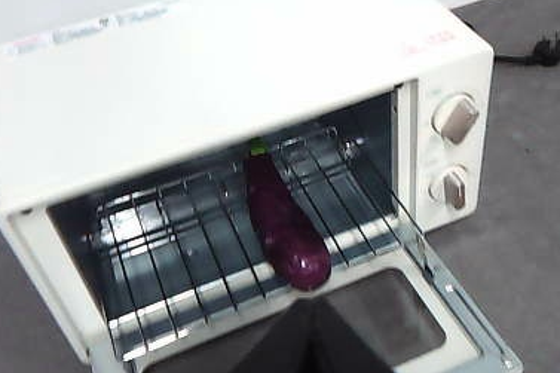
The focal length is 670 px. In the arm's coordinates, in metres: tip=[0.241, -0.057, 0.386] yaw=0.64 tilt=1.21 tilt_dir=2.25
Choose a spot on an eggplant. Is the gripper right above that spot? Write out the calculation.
Eggplant: at (287, 234)
Where the gripper would land: below the image
Gap right in the image: about -0.044 m
Gap up in the image: about 0.276 m
Image right, in the arm's axes = (cos(yaw), sin(yaw)) = (cos(0.64), sin(0.64)) = (0.802, 0.597)
Image up, in the arm's axes = (-sin(yaw), cos(yaw)) = (-0.597, 0.802)
Move = gap right * image right + gap up * image up = -0.044 * (0.802, 0.597) + 0.276 * (-0.597, 0.802) = (-0.200, 0.195) m
Target = tip + move = (0.241, -0.057) + (-0.200, 0.195) = (0.041, 0.138) m
Length of the move = sqrt((-0.200)^2 + 0.195^2) = 0.279 m
Lined up (within 0.02 m)? 0.279 >= 0.02, so no
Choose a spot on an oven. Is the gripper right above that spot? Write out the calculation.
Oven: at (226, 67)
Where the gripper would land: below the image
Gap right in the image: about -0.080 m
Gap up in the image: about 0.363 m
Image right, in the arm's axes = (cos(yaw), sin(yaw)) = (cos(0.64), sin(0.64)) = (0.802, 0.597)
Image up, in the arm's axes = (-sin(yaw), cos(yaw)) = (-0.597, 0.802)
Move = gap right * image right + gap up * image up = -0.080 * (0.802, 0.597) + 0.363 * (-0.597, 0.802) = (-0.281, 0.243) m
Target = tip + move = (0.241, -0.057) + (-0.281, 0.243) = (-0.040, 0.186) m
Length of the move = sqrt((-0.281)^2 + 0.243^2) = 0.371 m
Lined up (within 0.02 m)? 0.371 >= 0.02, so no
